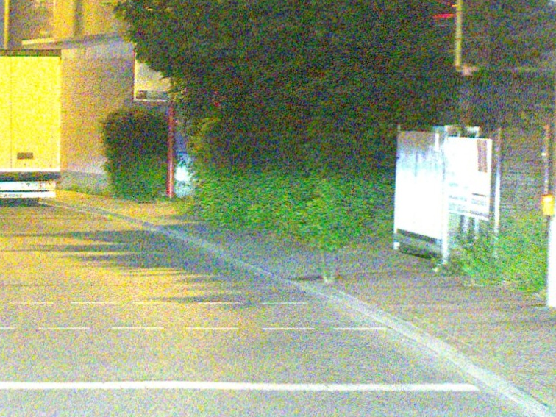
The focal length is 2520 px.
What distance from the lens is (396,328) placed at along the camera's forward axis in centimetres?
2457

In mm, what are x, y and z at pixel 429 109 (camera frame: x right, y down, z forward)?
(2329, -1504, 39047)

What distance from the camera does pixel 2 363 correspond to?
780 inches

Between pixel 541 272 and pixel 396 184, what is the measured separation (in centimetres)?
1146

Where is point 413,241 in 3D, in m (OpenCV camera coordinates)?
(2.09, 0.51, 39.09)

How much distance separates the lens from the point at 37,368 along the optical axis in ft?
63.7

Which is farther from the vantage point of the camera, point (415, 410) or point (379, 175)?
point (379, 175)

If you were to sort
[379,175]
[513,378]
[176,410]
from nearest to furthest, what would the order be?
[176,410]
[513,378]
[379,175]

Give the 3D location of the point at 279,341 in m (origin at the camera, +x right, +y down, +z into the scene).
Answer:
(0.01, 1.19, 22.78)

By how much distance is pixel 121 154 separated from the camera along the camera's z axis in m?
72.5

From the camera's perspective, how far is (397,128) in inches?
1536

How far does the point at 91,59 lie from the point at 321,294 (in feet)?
151

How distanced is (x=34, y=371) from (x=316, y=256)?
66.3 ft

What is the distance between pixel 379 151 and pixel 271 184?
7.65m

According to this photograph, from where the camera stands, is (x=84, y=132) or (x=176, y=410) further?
(x=84, y=132)

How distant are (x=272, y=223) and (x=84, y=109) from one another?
17.7 meters

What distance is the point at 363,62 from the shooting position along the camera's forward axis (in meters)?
39.2

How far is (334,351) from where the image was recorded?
2150 centimetres

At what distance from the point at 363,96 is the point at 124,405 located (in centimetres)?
2292

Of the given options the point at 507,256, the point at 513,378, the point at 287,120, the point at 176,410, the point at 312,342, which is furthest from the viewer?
the point at 287,120

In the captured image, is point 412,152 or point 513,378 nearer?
point 513,378

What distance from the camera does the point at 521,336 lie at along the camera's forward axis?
2151 centimetres

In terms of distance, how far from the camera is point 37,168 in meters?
63.1
